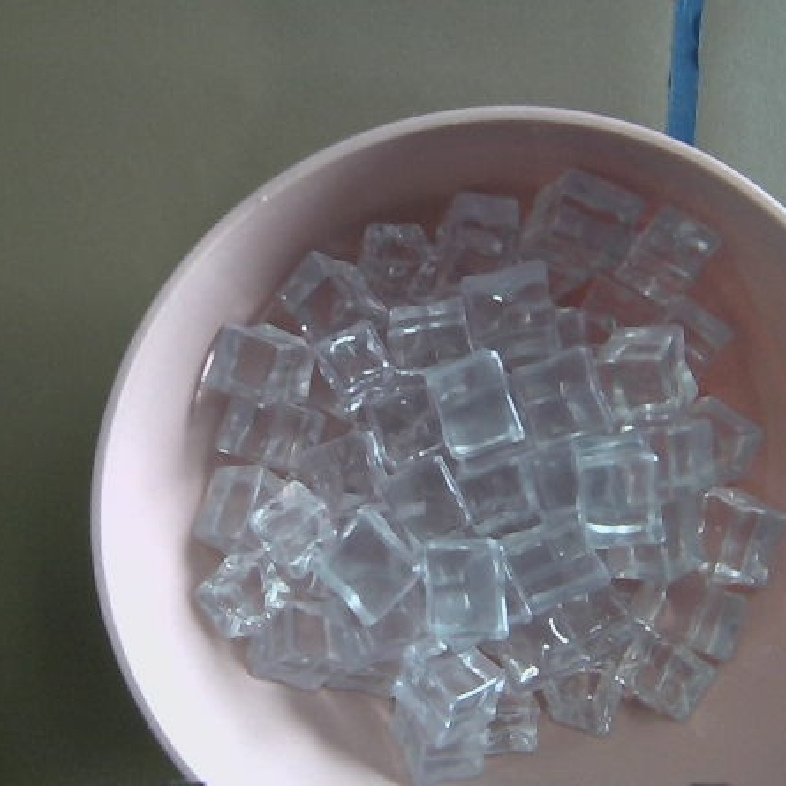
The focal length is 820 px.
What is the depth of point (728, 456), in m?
0.25
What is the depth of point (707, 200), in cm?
20.7
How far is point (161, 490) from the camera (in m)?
0.23
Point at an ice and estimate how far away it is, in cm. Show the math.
Location: (470, 396)
Opposite edges: (459, 358), (488, 449)
Apparent size = sqrt((488 - 459)^2 + (449 - 358)^2) = 96 px
Physical size ≈ 2.6 cm
Depth = focal length * physical size / apparent size = 820 * 2.6 / 96 = 22.2 cm
